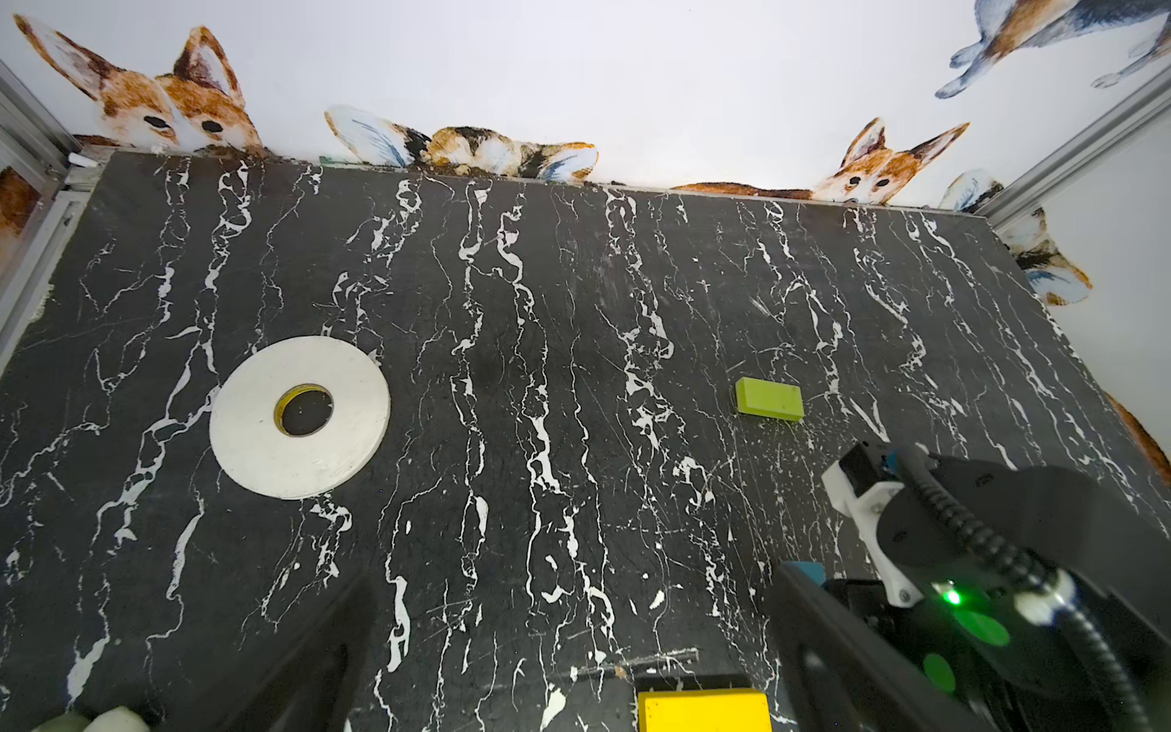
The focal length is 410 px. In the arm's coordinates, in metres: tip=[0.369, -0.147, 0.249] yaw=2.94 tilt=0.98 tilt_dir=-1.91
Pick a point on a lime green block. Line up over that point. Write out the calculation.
Lime green block: at (762, 398)
Where the gripper would land: (505, 594)
Offset right in the image ≈ 0.226 m
Offset up in the image ≈ 0.151 m
Image right, in the arm's axes = (cos(yaw), sin(yaw)) = (cos(2.94), sin(2.94)) = (-0.980, 0.200)
Image up, in the arm's axes = (-sin(yaw), cos(yaw)) = (-0.200, -0.980)
Move = offset right · image right + offset up · image up = 0.226 · (-0.980, 0.200) + 0.151 · (-0.200, -0.980) = (-0.252, -0.103) m
Goal = tip + move = (0.369, -0.147) + (-0.252, -0.103) = (0.117, -0.250) m
Length of the move = √((-0.252)² + (-0.103)²) = 0.272 m
Lined up to begin with (within 0.02 m)? 0.272 ≥ 0.02, so no
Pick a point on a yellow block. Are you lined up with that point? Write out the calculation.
Yellow block: at (726, 707)
Where the gripper would land: (505, 594)
Offset right in the image ≈ 0.151 m
Offset up in the image ≈ -0.063 m
Image right, in the arm's axes = (cos(yaw), sin(yaw)) = (cos(2.94), sin(2.94)) = (-0.980, 0.200)
Image up, in the arm's axes = (-sin(yaw), cos(yaw)) = (-0.200, -0.980)
Move = offset right · image right + offset up · image up = 0.151 · (-0.980, 0.200) + (-0.063) · (-0.200, -0.980) = (-0.135, 0.092) m
Goal = tip + move = (0.369, -0.147) + (-0.135, 0.092) = (0.234, -0.055) m
Length of the move = √((-0.135)² + 0.092²) = 0.163 m
Lined up (within 0.02 m)? 0.163 ≥ 0.02, so no
